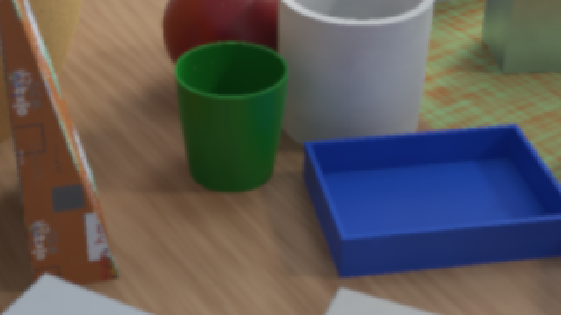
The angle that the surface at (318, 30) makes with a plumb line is 0 degrees.
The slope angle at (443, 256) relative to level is 90 degrees.
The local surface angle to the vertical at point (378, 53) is 1 degree.
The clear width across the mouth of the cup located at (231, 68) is 4.8 centimetres.
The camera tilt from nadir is 56 degrees.
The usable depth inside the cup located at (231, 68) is 4.7 centimetres.
